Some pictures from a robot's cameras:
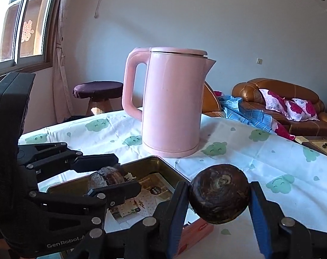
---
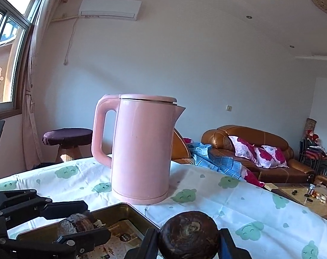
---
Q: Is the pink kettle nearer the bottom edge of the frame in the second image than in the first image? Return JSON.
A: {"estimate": "yes"}
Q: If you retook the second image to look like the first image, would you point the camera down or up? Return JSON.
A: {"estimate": "down"}
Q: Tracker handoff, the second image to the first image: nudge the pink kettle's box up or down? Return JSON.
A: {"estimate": "up"}
